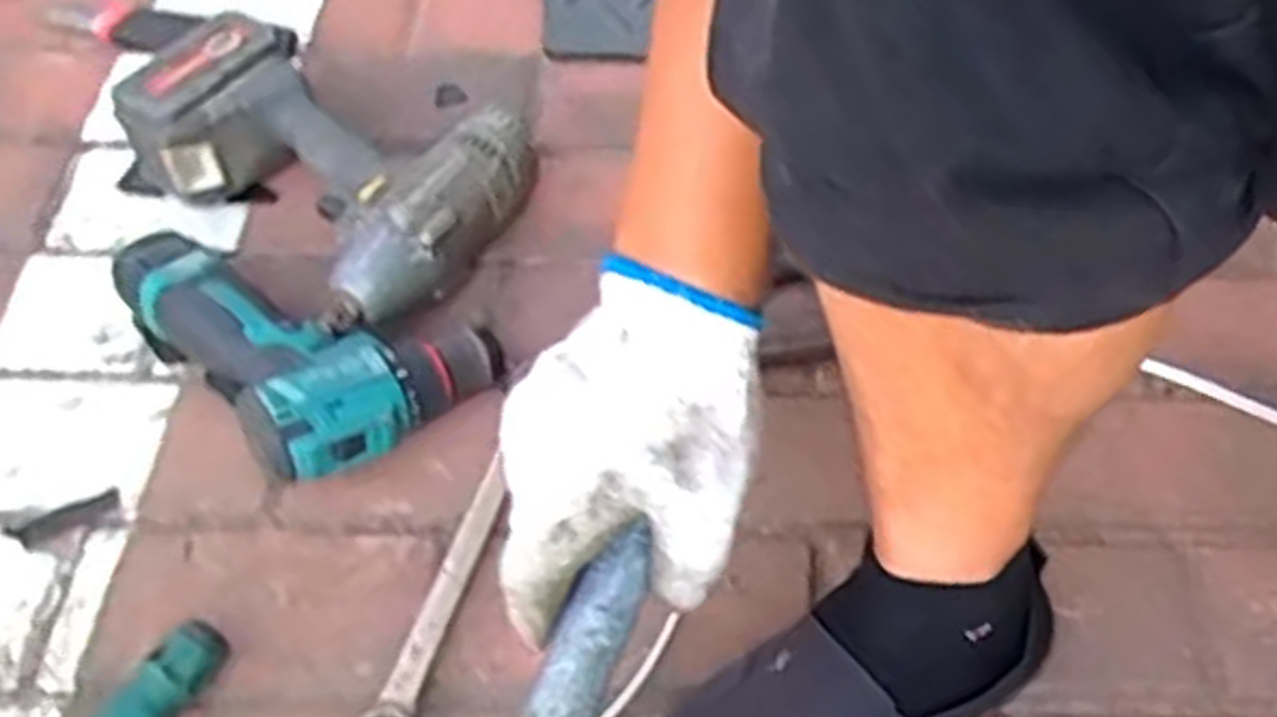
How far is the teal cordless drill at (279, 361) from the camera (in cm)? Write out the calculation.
Opposite edges: (112, 266), (501, 384)
Real span across the view: about 23.6 cm
Apparent span = sqrt((501 - 112)^2 + (384 - 266)^2) = 407 px
Focal length: about 1200 px
Depth = focal length * real span / apparent span = 1200 * 23.6 / 407 = 69.6 cm
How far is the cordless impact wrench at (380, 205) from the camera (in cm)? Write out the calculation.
Opposite edges: (112, 88), (508, 227)
Real span across the view: about 26.4 cm
Apparent span = sqrt((508 - 112)^2 + (227 - 88)^2) = 420 px
Depth = focal length * real span / apparent span = 1200 * 26.4 / 420 = 75.4 cm
